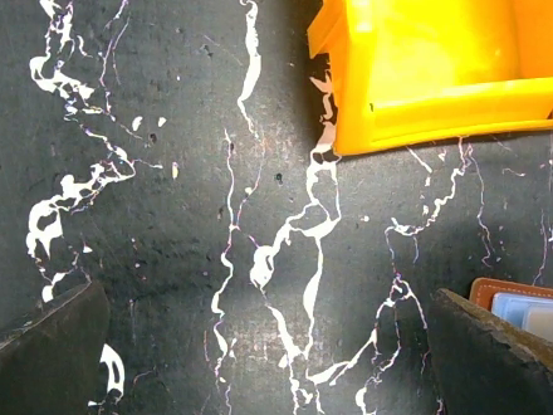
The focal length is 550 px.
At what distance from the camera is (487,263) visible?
28.6 cm

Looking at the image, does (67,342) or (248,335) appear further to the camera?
(248,335)

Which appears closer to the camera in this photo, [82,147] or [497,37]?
[82,147]

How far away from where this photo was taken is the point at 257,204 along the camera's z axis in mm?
270

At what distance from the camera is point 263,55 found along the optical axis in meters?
0.271

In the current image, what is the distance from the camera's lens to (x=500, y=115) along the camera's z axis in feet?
0.816

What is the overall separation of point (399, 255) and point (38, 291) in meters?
0.179

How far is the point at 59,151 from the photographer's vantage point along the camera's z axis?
0.258 m

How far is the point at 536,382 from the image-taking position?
0.087 meters

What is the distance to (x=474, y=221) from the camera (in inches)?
11.24

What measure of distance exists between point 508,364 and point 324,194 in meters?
0.182

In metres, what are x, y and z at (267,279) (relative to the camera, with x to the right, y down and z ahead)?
(-0.005, 0.036, 0.271)

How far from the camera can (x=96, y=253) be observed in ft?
0.853

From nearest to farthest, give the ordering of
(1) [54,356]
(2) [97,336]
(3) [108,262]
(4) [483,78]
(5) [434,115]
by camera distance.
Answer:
(1) [54,356]
(2) [97,336]
(5) [434,115]
(3) [108,262]
(4) [483,78]

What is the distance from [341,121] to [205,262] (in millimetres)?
95

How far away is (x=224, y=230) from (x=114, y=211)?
5.3 centimetres

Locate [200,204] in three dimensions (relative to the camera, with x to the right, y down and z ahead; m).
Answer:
(-0.037, -0.001, 0.267)

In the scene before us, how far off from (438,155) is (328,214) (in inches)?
2.57

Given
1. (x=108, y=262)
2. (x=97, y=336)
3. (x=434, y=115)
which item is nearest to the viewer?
(x=97, y=336)

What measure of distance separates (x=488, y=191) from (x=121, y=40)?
0.200 meters

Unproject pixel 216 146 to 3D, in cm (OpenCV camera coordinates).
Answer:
(-2.9, -3.0, 26.8)

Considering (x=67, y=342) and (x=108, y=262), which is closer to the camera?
(x=67, y=342)

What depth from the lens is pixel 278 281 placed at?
0.892 feet
